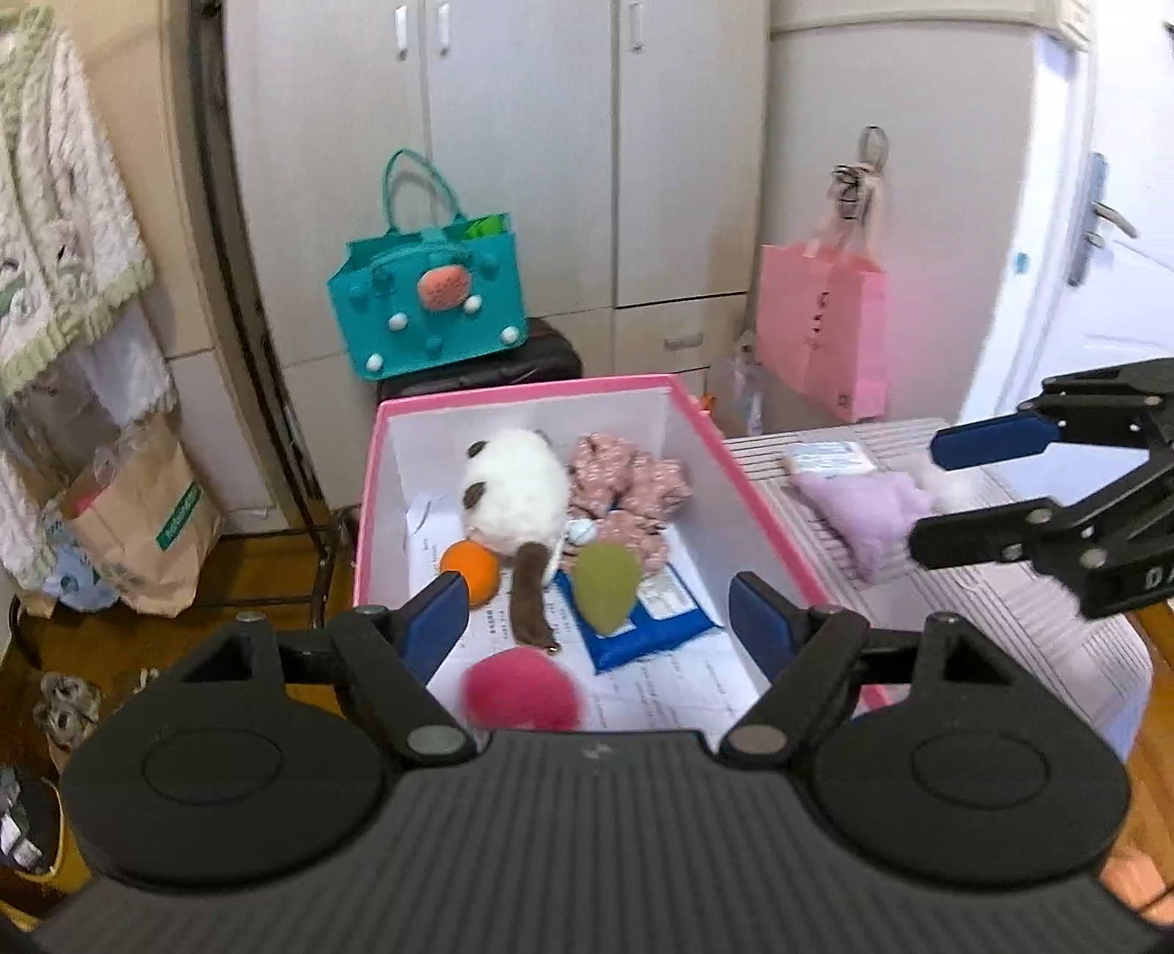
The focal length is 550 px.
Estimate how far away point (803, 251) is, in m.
0.928
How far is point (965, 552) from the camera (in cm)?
14.4
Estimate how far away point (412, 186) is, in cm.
85.4
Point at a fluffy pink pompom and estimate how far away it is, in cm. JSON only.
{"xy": [515, 687], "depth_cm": 26.0}
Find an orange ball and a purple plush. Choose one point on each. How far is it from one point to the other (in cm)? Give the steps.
Orange ball: pixel (478, 564), depth: about 32.7 cm
Purple plush: pixel (874, 511), depth: about 38.0 cm
Difference across the image: about 28.8 cm
Depth difference = 38.0 - 32.7 = 5.3 cm
Straight-line distance = sqrt(difference across the image^2 + depth difference^2) = sqrt(28.8^2 + 5.3^2) = 29.3 cm
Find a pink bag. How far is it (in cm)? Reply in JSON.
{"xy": [821, 293], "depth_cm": 88.9}
